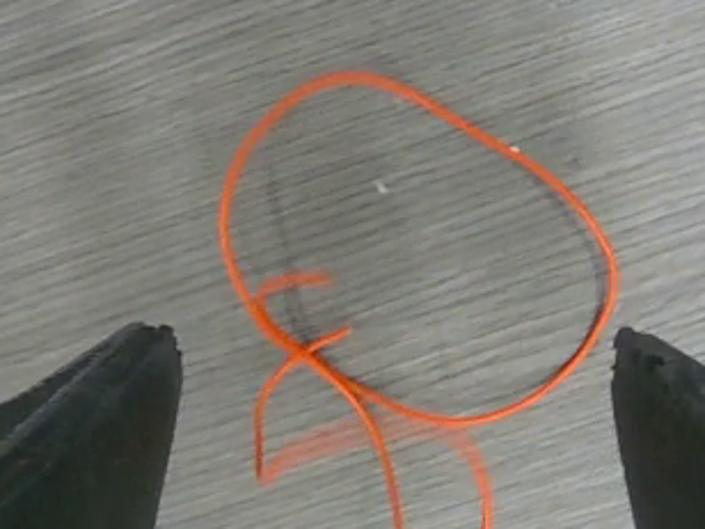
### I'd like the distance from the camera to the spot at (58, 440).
10.2 cm.

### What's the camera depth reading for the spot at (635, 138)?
22.0 cm.

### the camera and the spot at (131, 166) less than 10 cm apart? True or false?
False.

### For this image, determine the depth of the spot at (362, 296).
23.4 cm.

